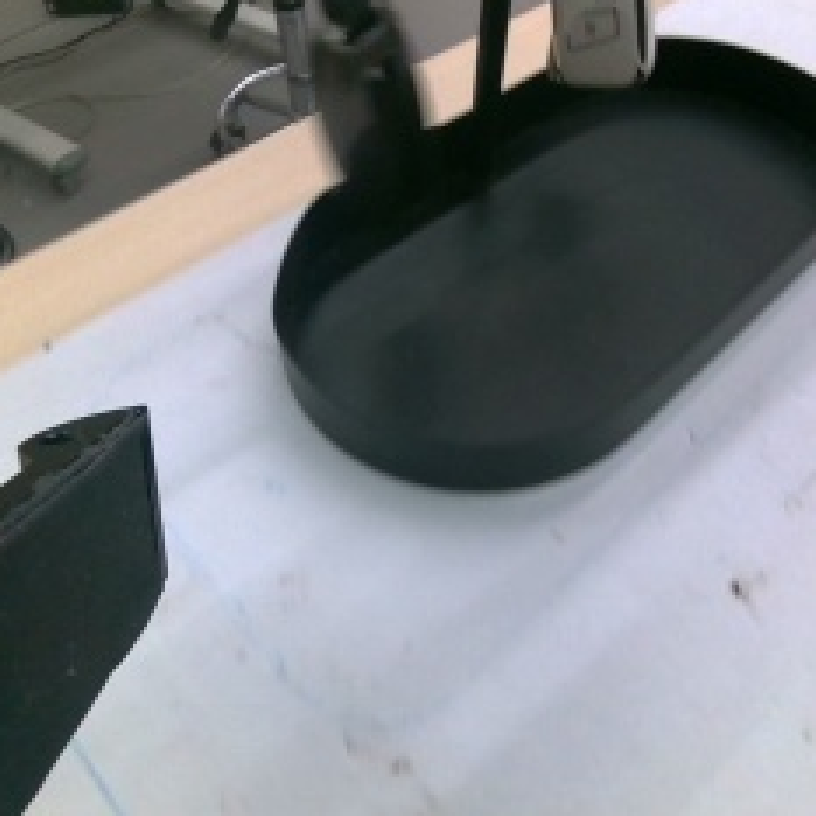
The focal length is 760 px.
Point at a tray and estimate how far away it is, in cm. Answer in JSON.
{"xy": [509, 302], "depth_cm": 31.4}
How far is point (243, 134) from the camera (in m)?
1.389
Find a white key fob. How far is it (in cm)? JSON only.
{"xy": [604, 43], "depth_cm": 29.3}
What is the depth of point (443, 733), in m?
0.211
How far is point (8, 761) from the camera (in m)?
0.064
